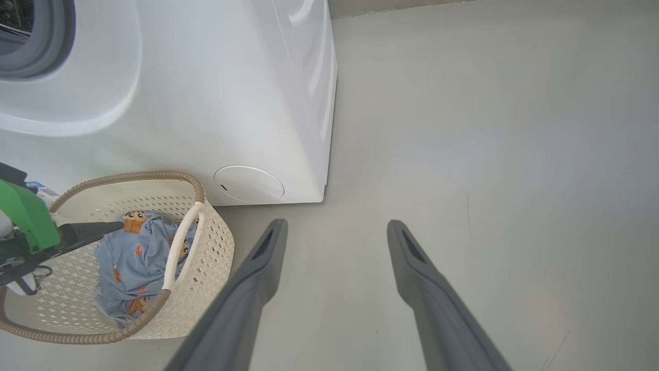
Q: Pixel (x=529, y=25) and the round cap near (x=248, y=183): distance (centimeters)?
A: ~81.2 cm.
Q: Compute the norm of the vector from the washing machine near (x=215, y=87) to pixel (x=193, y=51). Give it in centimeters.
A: ~3.8 cm.
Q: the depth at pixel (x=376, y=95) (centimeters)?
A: ~58.7 cm.
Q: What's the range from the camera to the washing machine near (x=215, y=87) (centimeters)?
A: ~25.0 cm.
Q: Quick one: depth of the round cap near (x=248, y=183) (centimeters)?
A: ~39.1 cm.
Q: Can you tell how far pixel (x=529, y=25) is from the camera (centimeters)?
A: ~64.2 cm.
